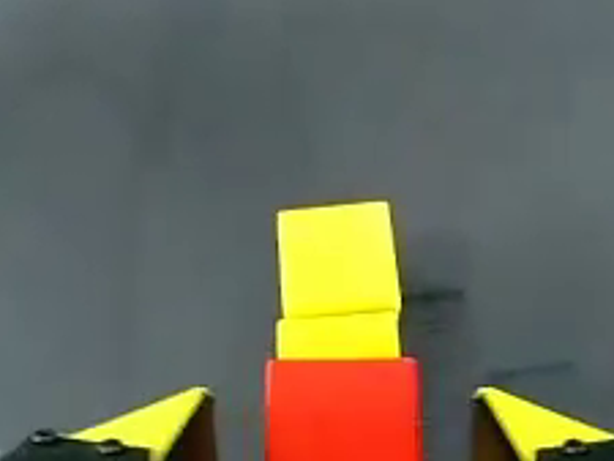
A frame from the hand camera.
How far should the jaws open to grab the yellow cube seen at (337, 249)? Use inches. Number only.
1.2
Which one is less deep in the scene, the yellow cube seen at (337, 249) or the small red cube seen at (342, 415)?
small red cube
